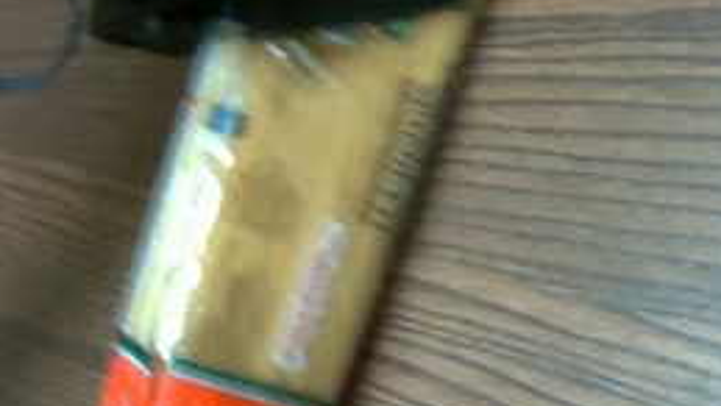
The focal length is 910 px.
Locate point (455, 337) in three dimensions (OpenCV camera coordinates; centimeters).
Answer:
(3.4, 4.8, 31.8)

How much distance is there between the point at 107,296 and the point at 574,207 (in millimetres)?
213

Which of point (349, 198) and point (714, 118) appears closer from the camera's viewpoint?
point (714, 118)

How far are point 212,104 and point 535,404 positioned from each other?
0.476 ft

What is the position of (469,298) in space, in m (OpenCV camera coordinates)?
(0.039, 0.034, 0.319)

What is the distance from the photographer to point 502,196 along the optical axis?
32.1cm

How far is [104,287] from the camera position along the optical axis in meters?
0.41

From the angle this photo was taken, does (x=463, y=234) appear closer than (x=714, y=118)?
No

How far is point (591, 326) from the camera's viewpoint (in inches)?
11.53

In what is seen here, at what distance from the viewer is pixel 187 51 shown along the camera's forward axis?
0.33 m

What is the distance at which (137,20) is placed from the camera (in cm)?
30.1

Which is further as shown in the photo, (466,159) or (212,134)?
(466,159)

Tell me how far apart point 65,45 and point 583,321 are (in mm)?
287

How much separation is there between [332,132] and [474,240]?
0.207ft

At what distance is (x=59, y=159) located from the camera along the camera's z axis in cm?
44.2

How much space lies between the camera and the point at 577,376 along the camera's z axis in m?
0.29

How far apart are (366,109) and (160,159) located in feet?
0.43

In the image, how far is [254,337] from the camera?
0.30m

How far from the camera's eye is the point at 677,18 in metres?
0.30

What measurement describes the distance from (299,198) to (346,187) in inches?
0.65

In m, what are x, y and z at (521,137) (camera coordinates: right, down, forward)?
(0.058, -0.023, 0.322)
